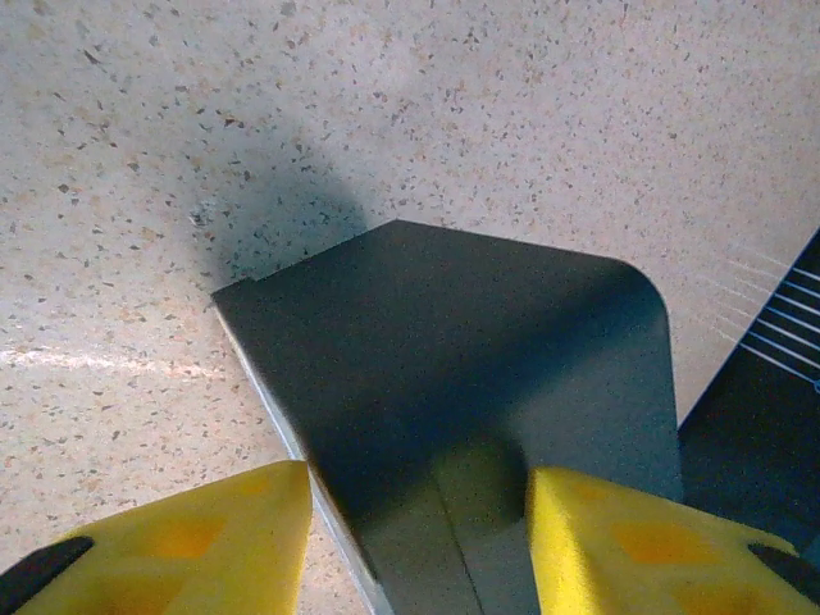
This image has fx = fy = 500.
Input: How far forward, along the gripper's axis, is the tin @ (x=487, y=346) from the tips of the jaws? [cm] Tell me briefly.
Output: Along the gripper's pointing direction, the tin @ (x=487, y=346) lies ahead of the fingertips by 1.5 cm.
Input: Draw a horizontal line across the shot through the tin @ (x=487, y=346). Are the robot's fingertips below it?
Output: Yes.
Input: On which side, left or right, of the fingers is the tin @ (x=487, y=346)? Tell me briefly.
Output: In the photo, the tin @ (x=487, y=346) is found to the right of the gripper.
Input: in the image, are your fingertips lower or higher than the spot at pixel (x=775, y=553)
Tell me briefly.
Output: The fingertips are higher in the image.
